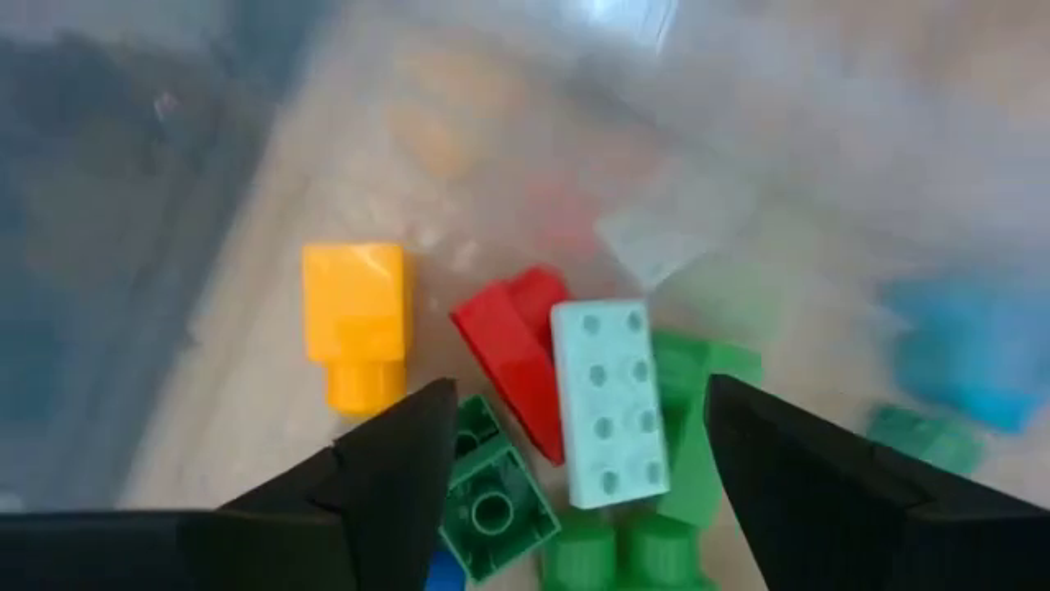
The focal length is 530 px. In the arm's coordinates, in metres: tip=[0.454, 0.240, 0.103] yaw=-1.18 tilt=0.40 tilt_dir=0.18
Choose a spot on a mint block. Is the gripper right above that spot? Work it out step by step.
Mint block: at (607, 403)
Spot straight below the gripper: (543, 367)
Offset right in the picture ≈ 0.019 m
Offset up in the picture ≈ -0.011 m
Picture right, in the arm's axes = (cos(yaw), sin(yaw)) = (cos(-1.18), sin(-1.18)) = (0.381, -0.925)
Picture up, in the arm's axes = (-sin(yaw), cos(yaw)) = (0.925, 0.381)
Move = offset right * picture right + offset up * picture up = 0.019 * (0.381, -0.925) + (-0.011) * (0.925, 0.381) = (-0.003, -0.022) m
Goal = tip + move = (0.454, 0.240) + (-0.003, -0.022) = (0.451, 0.218) m
Distance to move = sqrt((-0.003)^2 + (-0.022)^2) = 0.022 m
Lined up (within 0.02 m)? 0.022 >= 0.02, so no
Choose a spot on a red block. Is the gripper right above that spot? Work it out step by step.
Red block: at (511, 335)
Spot straight below the gripper: (543, 367)
Offset right in the picture ≈ -0.011 m
Offset up in the picture ≈ 0.010 m
Picture right, in the arm's axes = (cos(yaw), sin(yaw)) = (cos(-1.18), sin(-1.18)) = (0.381, -0.925)
Picture up, in the arm's axes = (-sin(yaw), cos(yaw)) = (0.925, 0.381)
Move = offset right * picture right + offset up * picture up = -0.011 * (0.381, -0.925) + 0.010 * (0.925, 0.381) = (0.005, 0.014) m
Goal = tip + move = (0.454, 0.240) + (0.005, 0.014) = (0.459, 0.254) m
Distance to move = sqrt(0.005^2 + 0.014^2) = 0.015 m
Lined up (within 0.02 m)? 0.015 < 0.02, so yes
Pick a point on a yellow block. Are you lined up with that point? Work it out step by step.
Yellow block: at (353, 320)
Spot straight below the gripper: (543, 367)
Offset right in the picture ≈ -0.062 m
Offset up in the picture ≈ 0.016 m
Picture right, in the arm's axes = (cos(yaw), sin(yaw)) = (cos(-1.18), sin(-1.18)) = (0.381, -0.925)
Picture up, in the arm's axes = (-sin(yaw), cos(yaw)) = (0.925, 0.381)
Move = offset right * picture right + offset up * picture up = -0.062 * (0.381, -0.925) + 0.016 * (0.925, 0.381) = (-0.009, 0.063) m
Goal = tip + move = (0.454, 0.240) + (-0.009, 0.063) = (0.445, 0.303) m
Distance to move = sqrt((-0.009)^2 + 0.063^2) = 0.064 m
Lined up (within 0.02 m)? 0.064 >= 0.02, so no
